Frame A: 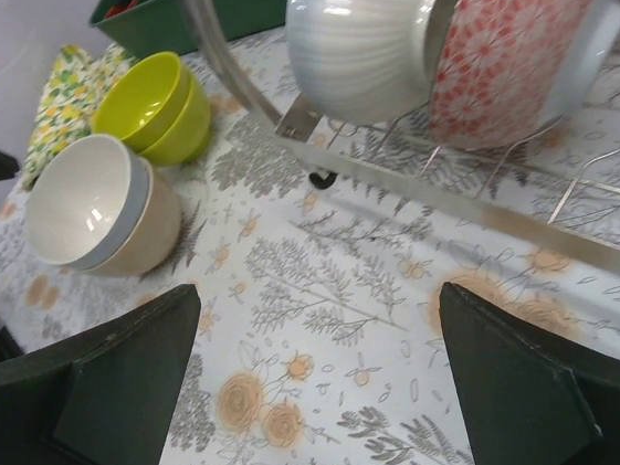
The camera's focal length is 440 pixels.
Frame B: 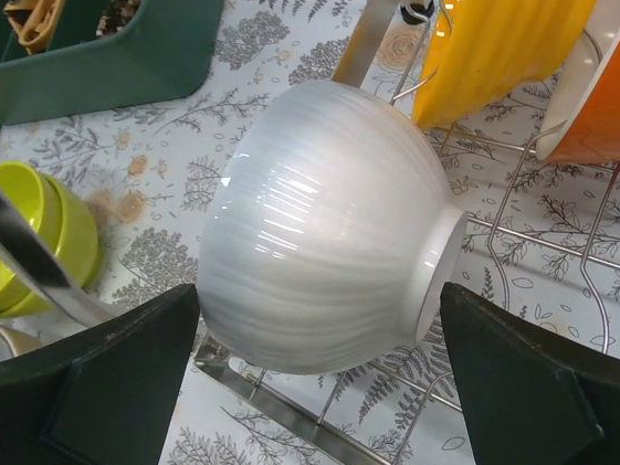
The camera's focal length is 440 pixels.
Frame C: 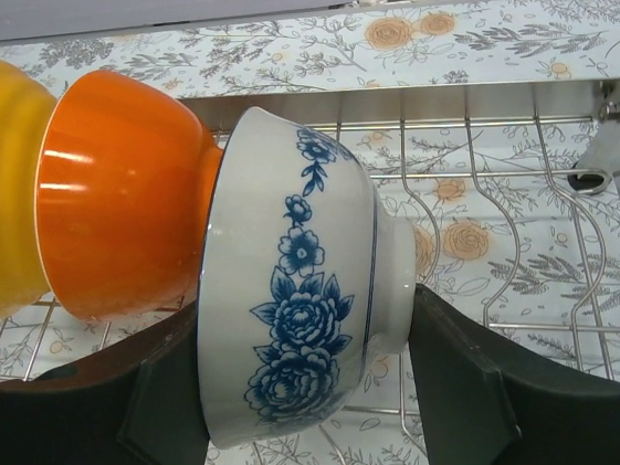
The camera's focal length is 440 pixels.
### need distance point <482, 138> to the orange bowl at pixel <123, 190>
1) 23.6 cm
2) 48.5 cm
1

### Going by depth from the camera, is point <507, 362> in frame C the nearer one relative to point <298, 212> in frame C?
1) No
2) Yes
2

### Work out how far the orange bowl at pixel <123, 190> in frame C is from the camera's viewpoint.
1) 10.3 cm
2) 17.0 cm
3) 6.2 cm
2

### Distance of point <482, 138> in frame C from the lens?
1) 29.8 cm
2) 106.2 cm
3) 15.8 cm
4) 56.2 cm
1

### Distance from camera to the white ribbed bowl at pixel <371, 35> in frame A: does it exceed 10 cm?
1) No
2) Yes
2

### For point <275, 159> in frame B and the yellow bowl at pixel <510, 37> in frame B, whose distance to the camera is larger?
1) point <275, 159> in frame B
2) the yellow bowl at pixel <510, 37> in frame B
2

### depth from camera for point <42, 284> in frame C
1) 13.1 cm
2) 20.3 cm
2

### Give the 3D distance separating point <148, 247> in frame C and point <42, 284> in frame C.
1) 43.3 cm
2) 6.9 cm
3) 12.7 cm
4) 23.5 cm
2

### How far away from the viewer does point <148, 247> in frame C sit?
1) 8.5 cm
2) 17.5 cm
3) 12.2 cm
2

